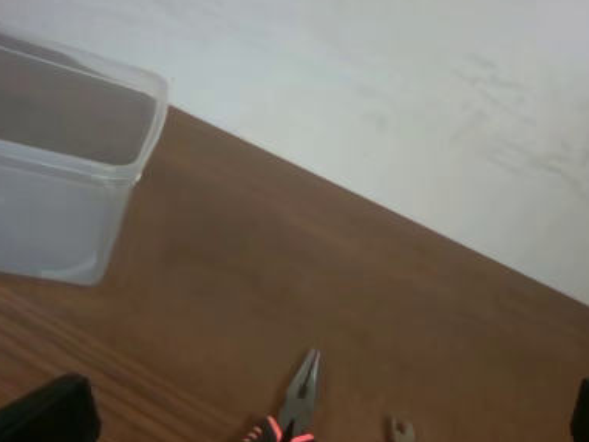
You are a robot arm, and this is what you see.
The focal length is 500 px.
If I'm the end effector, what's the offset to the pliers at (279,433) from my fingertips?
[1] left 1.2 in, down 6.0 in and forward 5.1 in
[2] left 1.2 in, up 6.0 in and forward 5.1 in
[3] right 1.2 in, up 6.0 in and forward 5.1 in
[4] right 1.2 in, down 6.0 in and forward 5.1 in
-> 1
